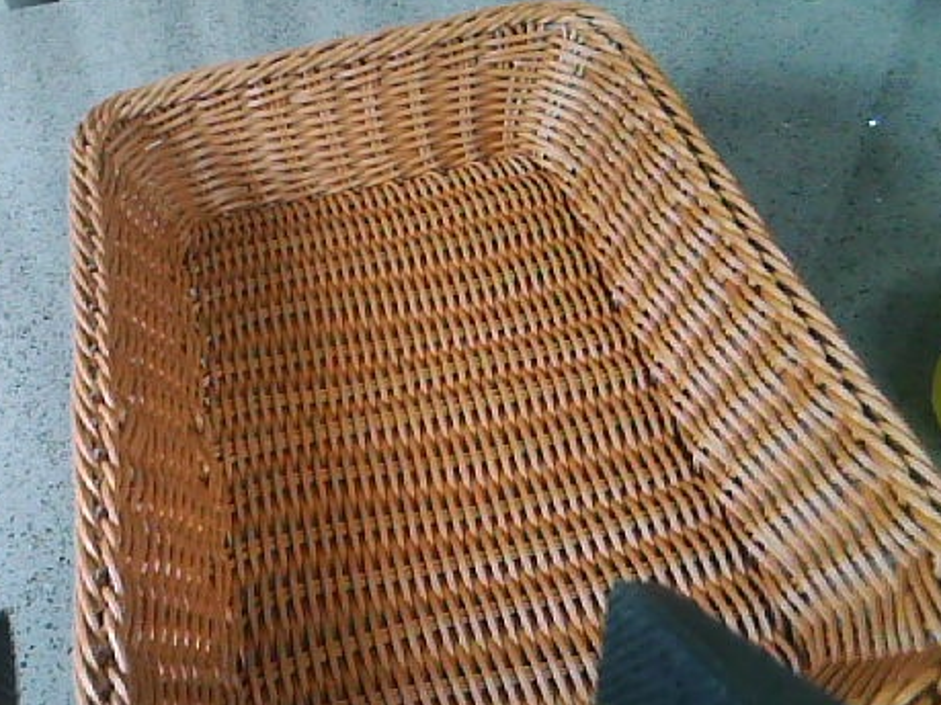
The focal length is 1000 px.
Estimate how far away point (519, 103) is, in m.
0.453
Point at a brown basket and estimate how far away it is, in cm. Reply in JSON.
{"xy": [452, 351], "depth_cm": 39.2}
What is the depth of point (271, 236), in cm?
44.4
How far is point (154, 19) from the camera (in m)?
0.590
